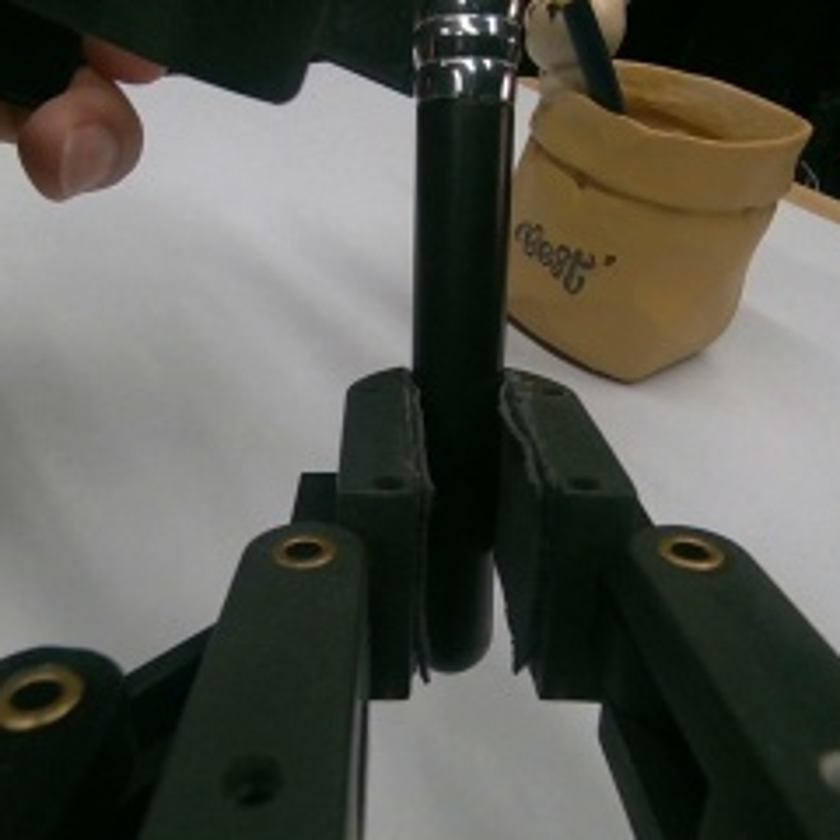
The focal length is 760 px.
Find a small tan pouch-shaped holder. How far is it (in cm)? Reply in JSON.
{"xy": [649, 187], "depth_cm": 20.3}
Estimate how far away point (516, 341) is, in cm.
25.4
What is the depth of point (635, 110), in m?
0.25
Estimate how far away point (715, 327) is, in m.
0.24
